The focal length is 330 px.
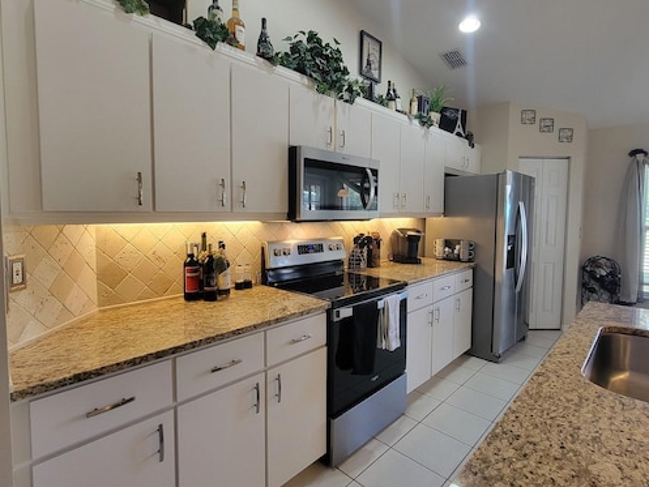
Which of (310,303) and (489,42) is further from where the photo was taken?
(489,42)

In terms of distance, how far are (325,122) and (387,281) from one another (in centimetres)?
117

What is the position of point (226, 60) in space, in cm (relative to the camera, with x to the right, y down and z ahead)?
(-50, -94, 170)

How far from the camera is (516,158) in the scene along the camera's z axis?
12.7 feet

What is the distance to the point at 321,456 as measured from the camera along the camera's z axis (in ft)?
6.35

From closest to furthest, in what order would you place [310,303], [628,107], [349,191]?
[310,303], [349,191], [628,107]

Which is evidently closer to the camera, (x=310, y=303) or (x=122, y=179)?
(x=122, y=179)

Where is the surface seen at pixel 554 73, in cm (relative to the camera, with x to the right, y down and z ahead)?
(230, -170, 326)

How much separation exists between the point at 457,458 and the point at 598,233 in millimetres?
4286

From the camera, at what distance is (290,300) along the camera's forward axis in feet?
6.12

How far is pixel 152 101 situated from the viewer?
1470 mm

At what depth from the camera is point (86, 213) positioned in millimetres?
1347

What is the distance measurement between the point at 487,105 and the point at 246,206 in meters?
3.52

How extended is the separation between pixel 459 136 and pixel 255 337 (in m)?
3.29

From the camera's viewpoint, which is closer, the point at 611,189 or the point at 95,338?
the point at 95,338

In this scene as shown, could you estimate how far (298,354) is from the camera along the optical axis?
1.70m

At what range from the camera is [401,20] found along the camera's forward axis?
2.95 metres

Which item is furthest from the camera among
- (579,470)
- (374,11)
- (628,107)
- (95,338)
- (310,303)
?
(628,107)

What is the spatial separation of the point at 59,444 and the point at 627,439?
1517 mm

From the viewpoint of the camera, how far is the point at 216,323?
4.92ft

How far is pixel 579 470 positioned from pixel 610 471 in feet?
0.19

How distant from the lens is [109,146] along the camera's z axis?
1.37m

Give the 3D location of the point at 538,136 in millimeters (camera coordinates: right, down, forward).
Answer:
(2541, -1274, 3881)
